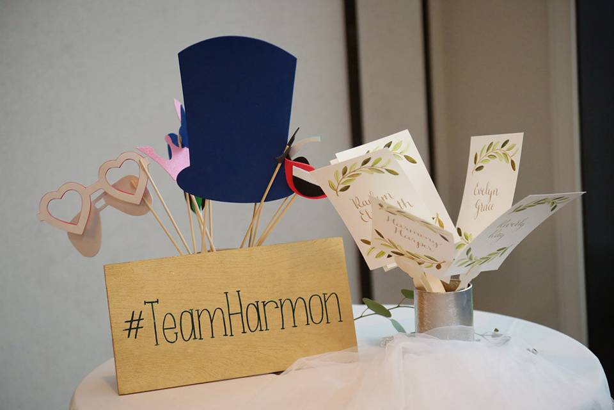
**Question:** The paper top hat near (236,117) less wide than 0.17 meters? Yes or no?
**Answer:** yes

**Question:** From this photo, how wide is the silver metal can near (445,312)? No need to be exact. Answer in a sentence.
**Answer:** The real width of the silver metal can near (445,312) is roughly 0.07 meters.

**Question:** Give the true size of the card with green leaf design near (508,232) along its longest axis. No need to be exact. Answer in a sentence.
**Answer:** The length of the card with green leaf design near (508,232) is about 0.17 meters.

